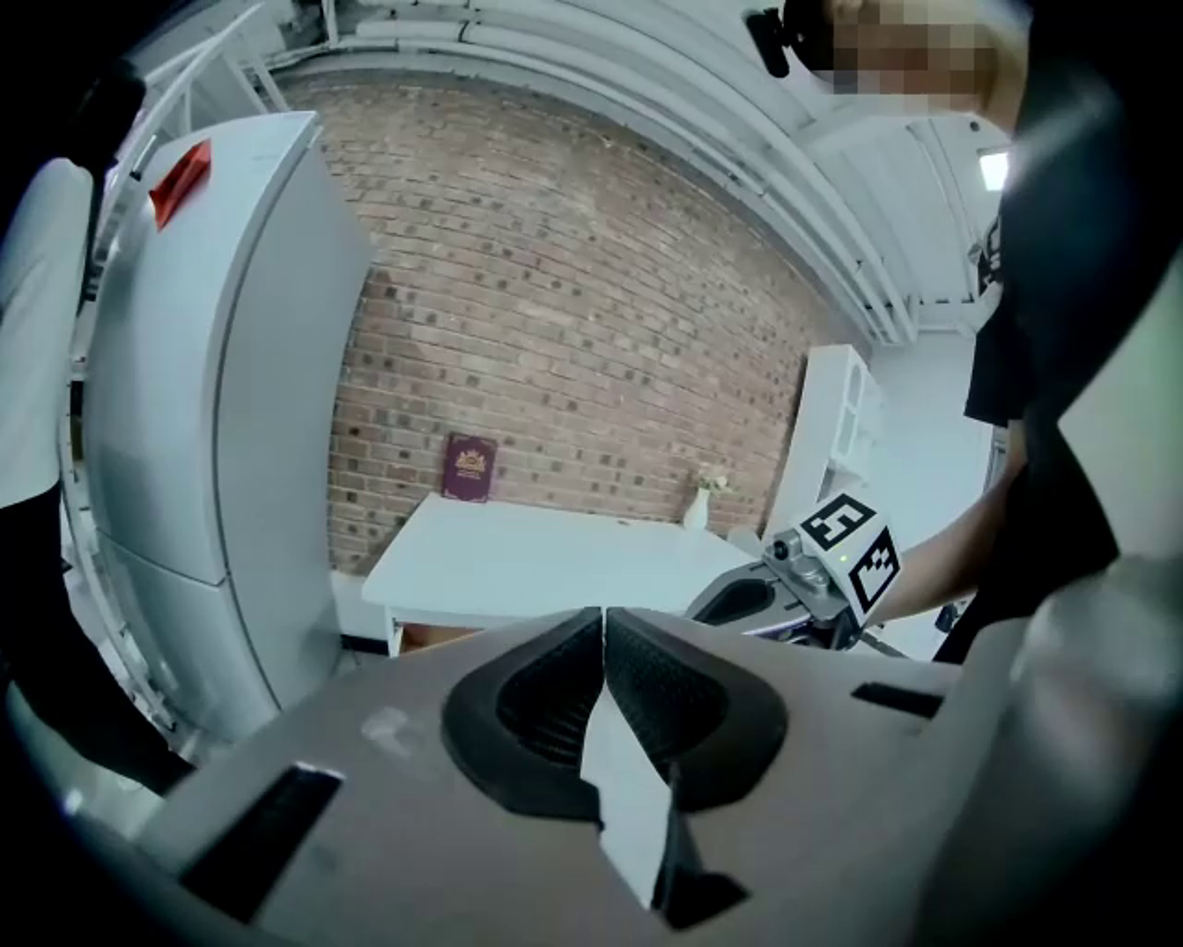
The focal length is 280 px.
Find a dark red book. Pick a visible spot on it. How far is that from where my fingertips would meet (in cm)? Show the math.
Where the fingertips would meet: at (615, 602), depth ≈ 11.0 cm
Dark red book: at (470, 459), depth ≈ 87.2 cm
Forward = object depth − fingertip depth = 87.2 − 11.0 = 76.2 cm
Right of the fingertips ≈ -42.2 cm
Down from the fingertips ≈ -10.1 cm
Total distance = √(forward² + right² + down²) = √(76.2² + (-42.2)² + (-10.1)²) = 87.7 cm
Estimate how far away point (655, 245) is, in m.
0.96
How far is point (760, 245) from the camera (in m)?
1.15
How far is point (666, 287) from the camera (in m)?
1.02
